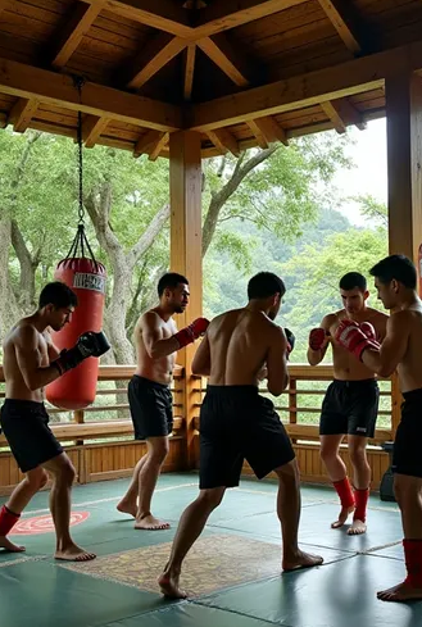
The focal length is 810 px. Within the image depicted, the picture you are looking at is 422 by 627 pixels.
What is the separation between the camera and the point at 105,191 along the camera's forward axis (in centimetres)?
1438

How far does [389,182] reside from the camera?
6693 mm

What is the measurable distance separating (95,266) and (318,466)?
2886mm

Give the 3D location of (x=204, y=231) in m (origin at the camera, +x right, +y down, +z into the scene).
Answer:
(-0.12, -1.52, 14.98)

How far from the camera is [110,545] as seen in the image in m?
4.99

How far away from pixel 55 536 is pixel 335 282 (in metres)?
10.5

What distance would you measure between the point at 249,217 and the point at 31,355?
11210 millimetres

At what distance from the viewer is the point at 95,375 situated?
6145 mm

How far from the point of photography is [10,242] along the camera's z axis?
14322mm

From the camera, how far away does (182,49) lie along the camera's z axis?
24.4ft

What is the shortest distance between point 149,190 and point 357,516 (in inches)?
406

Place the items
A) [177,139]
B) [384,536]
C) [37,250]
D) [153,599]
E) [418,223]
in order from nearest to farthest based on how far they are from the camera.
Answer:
1. [153,599]
2. [384,536]
3. [418,223]
4. [177,139]
5. [37,250]

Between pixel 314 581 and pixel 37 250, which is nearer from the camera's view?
pixel 314 581

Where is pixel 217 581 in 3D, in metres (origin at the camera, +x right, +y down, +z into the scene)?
(0.03, 1.37, 4.12)

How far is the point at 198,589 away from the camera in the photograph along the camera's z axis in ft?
13.0

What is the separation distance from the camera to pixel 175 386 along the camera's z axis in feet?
27.4

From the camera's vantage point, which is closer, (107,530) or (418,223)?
(107,530)

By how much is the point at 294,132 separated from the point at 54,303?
4534 mm

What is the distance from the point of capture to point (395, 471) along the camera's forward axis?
3.88 meters

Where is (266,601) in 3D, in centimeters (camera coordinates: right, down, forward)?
(26, 134, 374)

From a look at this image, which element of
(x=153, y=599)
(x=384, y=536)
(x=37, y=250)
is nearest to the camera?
(x=153, y=599)

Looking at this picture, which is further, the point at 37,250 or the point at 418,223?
the point at 37,250

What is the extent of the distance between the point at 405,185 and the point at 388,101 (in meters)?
0.72
